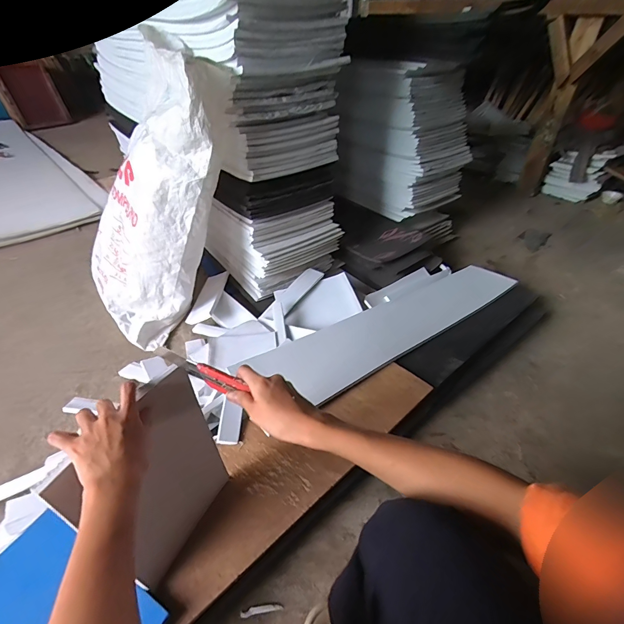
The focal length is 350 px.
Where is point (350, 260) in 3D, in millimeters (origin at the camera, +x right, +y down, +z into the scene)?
(133, -176, 1211)

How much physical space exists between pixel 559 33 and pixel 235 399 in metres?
2.011

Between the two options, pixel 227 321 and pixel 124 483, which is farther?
pixel 227 321

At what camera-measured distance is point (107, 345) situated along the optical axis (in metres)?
0.983

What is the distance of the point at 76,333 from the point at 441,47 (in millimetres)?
1298

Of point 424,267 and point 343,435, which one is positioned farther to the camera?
point 424,267

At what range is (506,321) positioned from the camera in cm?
102.7

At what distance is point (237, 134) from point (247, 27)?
20.4cm

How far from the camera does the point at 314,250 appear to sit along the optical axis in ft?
3.718

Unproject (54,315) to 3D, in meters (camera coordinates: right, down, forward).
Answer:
(-0.790, 0.010, 1.086)

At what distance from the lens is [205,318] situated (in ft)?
3.243

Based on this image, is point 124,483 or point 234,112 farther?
point 234,112

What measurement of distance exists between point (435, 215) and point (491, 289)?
1.575 feet

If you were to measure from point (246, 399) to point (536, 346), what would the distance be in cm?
93.5

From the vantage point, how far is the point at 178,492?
573 mm

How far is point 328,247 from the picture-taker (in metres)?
1.160

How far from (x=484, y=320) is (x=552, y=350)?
0.227m

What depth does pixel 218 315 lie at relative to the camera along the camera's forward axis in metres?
1.051

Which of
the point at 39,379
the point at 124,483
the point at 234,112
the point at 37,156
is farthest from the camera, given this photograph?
the point at 37,156

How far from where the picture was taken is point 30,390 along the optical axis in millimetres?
867

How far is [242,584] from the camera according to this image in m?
0.583

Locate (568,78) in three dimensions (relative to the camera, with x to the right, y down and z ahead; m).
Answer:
(1.039, -0.945, 1.435)

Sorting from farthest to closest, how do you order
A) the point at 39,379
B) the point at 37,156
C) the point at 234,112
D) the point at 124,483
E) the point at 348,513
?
the point at 37,156, the point at 39,379, the point at 234,112, the point at 348,513, the point at 124,483
